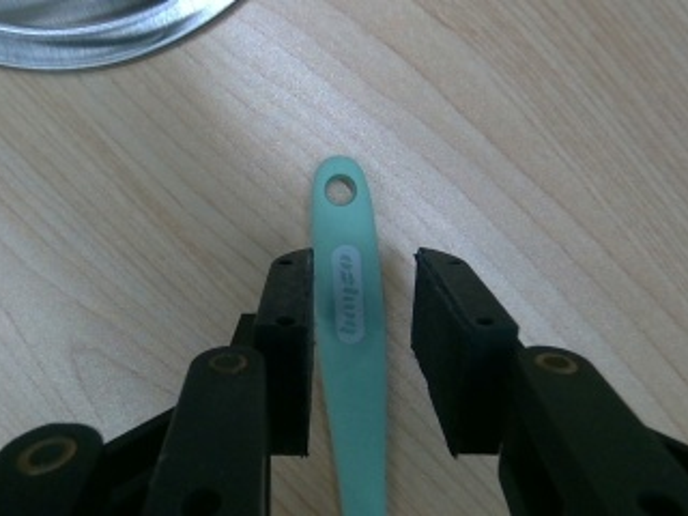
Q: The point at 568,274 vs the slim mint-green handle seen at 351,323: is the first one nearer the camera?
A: No
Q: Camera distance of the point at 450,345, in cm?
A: ~7.9 cm
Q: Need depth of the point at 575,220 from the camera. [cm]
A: ~12.8 cm
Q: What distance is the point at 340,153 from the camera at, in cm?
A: ~12.3 cm
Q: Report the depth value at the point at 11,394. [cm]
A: ~12.2 cm
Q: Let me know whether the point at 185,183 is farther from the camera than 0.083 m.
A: Yes
